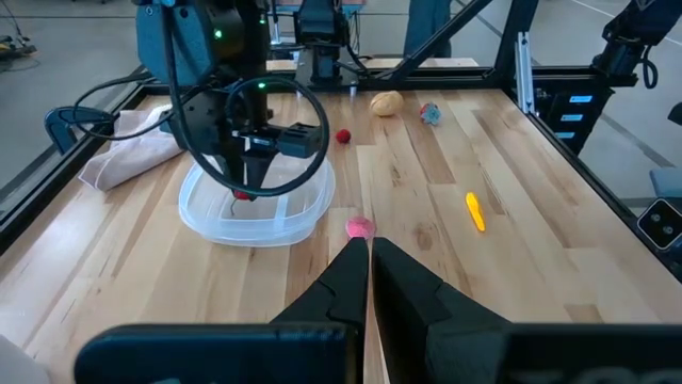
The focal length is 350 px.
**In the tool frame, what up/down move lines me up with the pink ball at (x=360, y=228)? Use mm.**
119 mm down

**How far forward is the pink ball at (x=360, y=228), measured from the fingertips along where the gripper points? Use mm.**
roughly 271 mm

